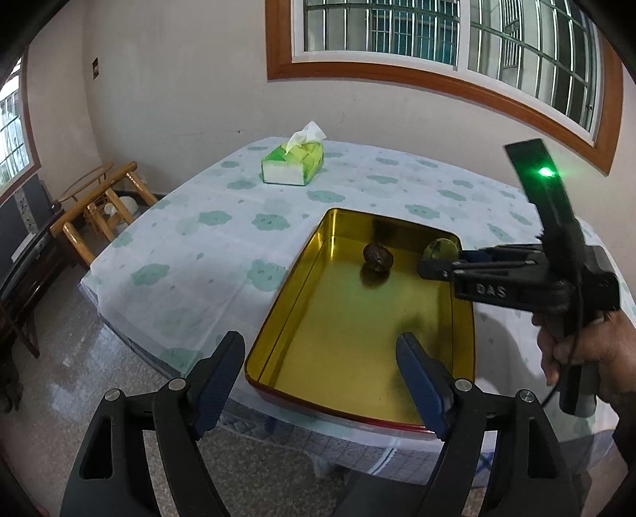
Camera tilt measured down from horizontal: 43°
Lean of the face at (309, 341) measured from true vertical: 90°
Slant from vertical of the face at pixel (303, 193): 90°
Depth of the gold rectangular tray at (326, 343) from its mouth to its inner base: 2 in
